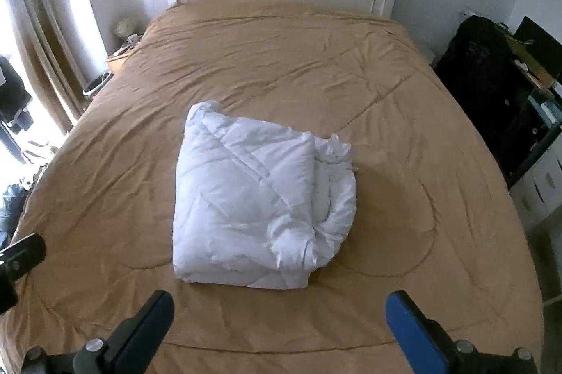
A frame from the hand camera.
Q: Wider than 80cm? I mean the centre-frame white quilt. (yes/no)
A: no
Q: Depth reading at the centre-frame white quilt? Round it.
A: ~38cm
